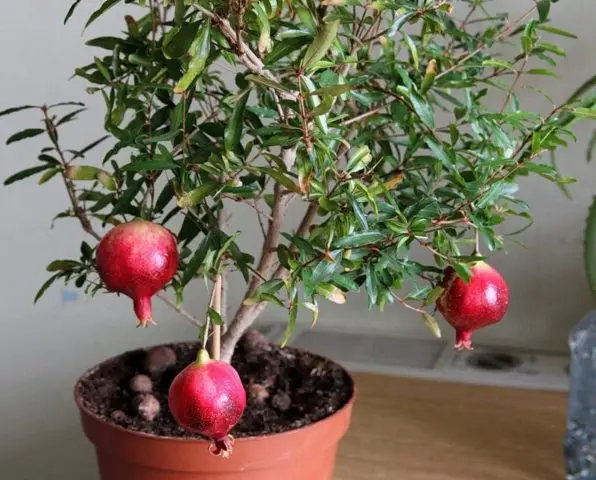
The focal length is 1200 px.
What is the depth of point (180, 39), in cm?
57.5
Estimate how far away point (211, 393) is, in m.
0.584
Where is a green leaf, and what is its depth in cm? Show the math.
Location: (196, 58)
Opposite edges: (181, 92), (209, 21)
Apparent size = √((209 − 181)² + (92 − 21)²) = 76 px
Physical size ≈ 3.6 cm
Depth = focal length × physical size / apparent size = 1200 × 3.6 / 76 = 56.8 cm
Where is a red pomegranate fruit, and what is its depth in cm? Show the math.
Location: (208, 401)
Opposite edges: (199, 352), (224, 457)
Apparent size = √((224 − 199)² + (457 − 352)²) = 108 px
Physical size ≈ 5.3 cm
Depth = focal length × physical size / apparent size = 1200 × 5.3 / 108 = 58.9 cm
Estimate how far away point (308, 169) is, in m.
0.592
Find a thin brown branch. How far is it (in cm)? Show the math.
Location: (485, 45)
Opposite edges: (435, 79), (535, 9)
Apparent size = √((535 − 435)² + (79 − 9)²) = 122 px
Physical size ≈ 7.5 cm
Depth = focal length × physical size / apparent size = 1200 × 7.5 / 122 = 73.8 cm
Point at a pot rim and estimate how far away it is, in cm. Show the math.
Location: (201, 439)
Opposite edges: (75, 399), (351, 407)
Apparent size = √((351 − 75)² + (407 − 399)²) = 276 px
Physical size ≈ 16.6 cm
Depth = focal length × physical size / apparent size = 1200 × 16.6 / 276 = 72.2 cm
